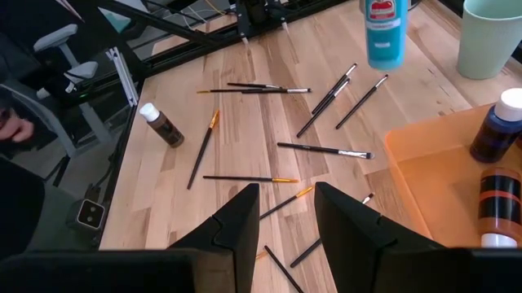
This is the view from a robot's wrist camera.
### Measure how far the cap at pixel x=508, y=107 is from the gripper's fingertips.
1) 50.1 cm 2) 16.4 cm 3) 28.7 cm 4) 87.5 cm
3

